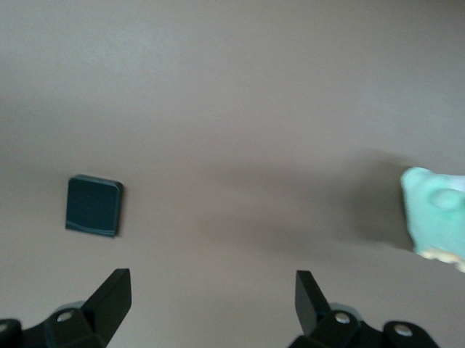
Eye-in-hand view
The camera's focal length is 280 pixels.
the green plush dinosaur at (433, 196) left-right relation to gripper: right
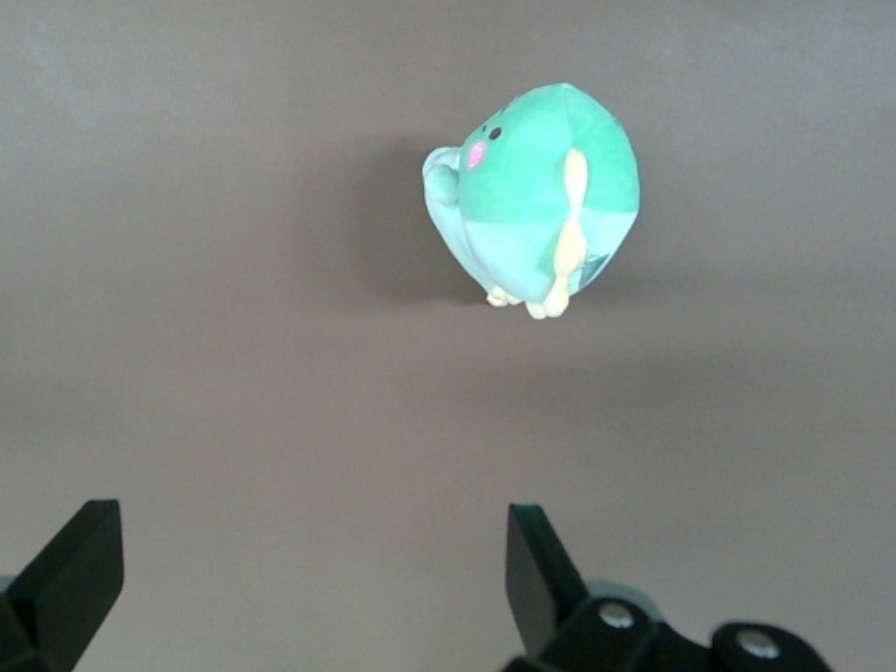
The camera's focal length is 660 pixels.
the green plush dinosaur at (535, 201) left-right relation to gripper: right
